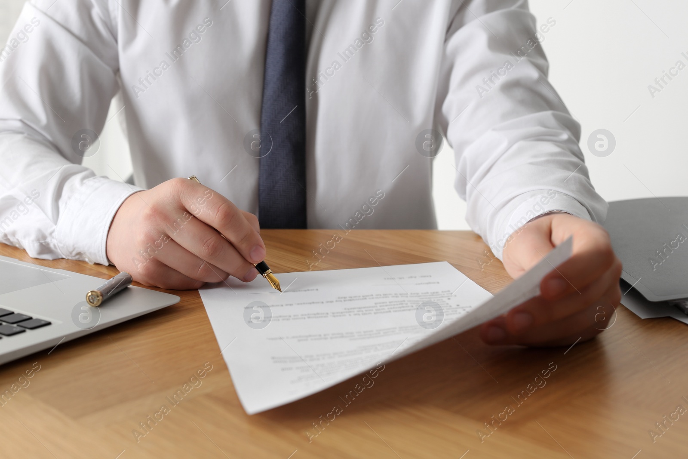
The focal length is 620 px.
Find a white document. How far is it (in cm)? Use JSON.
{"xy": [346, 321], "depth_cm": 35.4}
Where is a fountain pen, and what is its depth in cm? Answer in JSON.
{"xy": [260, 265], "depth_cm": 42.7}
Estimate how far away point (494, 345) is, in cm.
34.4
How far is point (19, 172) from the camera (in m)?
0.52
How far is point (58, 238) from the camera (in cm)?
48.4
